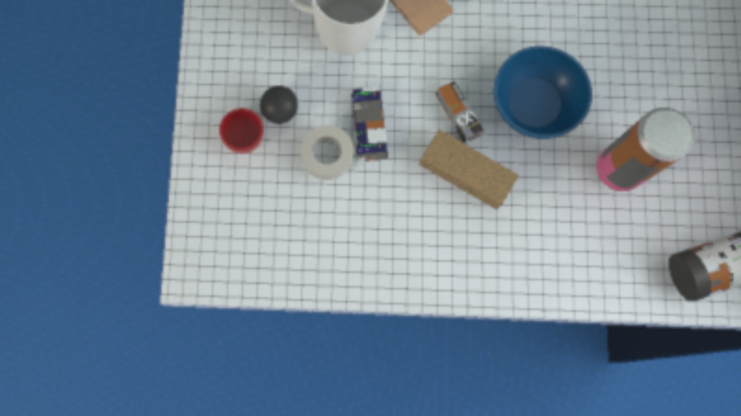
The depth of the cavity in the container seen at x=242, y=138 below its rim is 2 cm.
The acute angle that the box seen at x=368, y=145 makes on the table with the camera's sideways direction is 84 deg.
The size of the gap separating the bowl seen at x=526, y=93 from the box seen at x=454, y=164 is 4 cm.
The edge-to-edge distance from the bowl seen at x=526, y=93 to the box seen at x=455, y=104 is 2 cm.
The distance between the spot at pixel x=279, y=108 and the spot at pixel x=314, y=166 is 7 cm.
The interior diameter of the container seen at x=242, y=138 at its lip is 4 cm.
